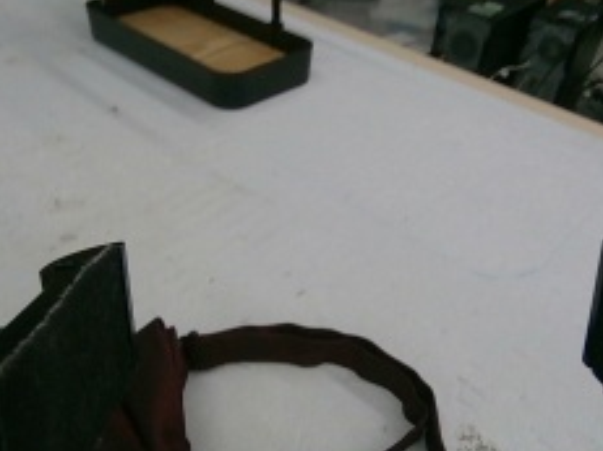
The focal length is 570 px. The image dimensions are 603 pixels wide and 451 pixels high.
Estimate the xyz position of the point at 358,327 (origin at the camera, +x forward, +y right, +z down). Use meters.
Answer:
(0.263, 0.027, 0.048)

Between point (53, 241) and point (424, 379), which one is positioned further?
point (53, 241)

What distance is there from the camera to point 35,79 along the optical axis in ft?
1.46

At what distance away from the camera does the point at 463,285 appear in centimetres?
28.9

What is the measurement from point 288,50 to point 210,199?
19.7cm

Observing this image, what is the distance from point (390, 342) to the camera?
0.26 metres

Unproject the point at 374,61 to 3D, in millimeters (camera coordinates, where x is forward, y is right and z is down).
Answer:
(508, 65, -145)

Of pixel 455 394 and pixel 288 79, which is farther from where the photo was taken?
pixel 288 79

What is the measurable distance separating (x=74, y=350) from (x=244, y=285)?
201 millimetres

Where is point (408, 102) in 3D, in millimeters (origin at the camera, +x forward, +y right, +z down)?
(448, 84, -96)

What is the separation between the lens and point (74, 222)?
0.31 meters

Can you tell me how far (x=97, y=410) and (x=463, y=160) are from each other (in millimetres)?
338

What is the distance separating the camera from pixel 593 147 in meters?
0.41

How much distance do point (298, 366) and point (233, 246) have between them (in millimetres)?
85

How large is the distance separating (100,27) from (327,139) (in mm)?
239

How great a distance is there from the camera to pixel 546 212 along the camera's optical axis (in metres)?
0.34

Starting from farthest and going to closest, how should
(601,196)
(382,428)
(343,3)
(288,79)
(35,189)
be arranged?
(343,3) > (288,79) > (601,196) > (35,189) > (382,428)

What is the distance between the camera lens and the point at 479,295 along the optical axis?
0.931 ft

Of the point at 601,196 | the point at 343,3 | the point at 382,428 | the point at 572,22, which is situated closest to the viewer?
the point at 382,428

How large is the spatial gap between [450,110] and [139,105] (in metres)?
0.23

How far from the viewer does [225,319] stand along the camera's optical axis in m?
0.26

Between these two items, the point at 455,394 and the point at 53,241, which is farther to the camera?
the point at 53,241

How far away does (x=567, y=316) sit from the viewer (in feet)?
0.90
